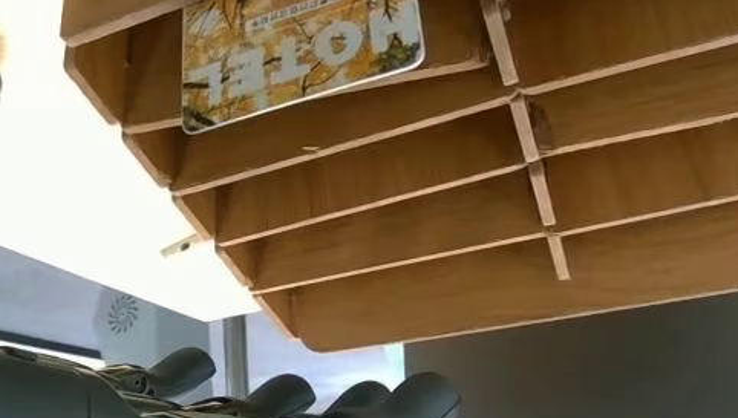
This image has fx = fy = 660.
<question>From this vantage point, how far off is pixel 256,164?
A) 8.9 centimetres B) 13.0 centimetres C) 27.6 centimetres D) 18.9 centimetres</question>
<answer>D) 18.9 centimetres</answer>
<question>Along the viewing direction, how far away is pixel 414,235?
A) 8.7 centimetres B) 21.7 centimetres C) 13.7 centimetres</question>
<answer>B) 21.7 centimetres</answer>
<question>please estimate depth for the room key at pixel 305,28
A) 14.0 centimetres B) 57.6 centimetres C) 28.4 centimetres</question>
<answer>A) 14.0 centimetres</answer>
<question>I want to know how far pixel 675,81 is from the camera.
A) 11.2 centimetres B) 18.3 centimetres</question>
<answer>B) 18.3 centimetres</answer>
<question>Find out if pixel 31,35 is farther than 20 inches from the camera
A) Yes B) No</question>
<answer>B) No</answer>
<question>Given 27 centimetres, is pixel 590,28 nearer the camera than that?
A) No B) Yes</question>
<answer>B) Yes</answer>
